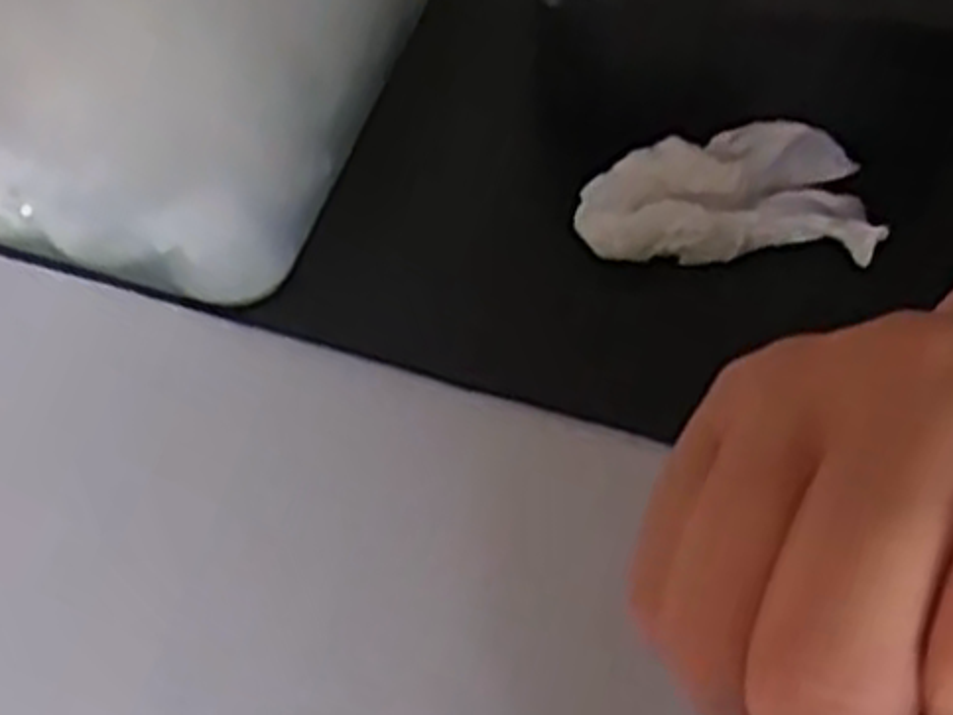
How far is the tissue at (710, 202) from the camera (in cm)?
39.9
